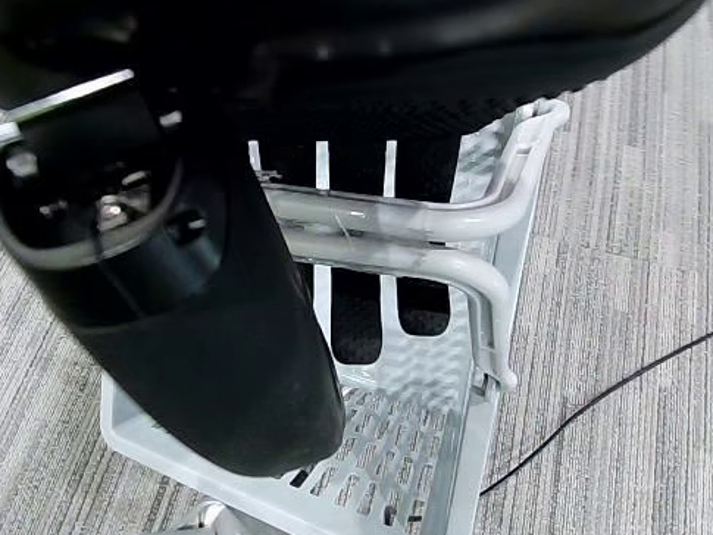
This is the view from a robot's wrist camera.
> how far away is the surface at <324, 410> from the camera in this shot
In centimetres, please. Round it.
9 cm
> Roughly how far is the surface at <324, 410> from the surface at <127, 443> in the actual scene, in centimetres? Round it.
26 cm
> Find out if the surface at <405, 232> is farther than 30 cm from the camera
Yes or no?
No
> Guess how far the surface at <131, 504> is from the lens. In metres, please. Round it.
0.57 m
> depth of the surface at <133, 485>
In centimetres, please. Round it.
58 cm
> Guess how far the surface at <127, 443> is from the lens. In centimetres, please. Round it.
28 cm
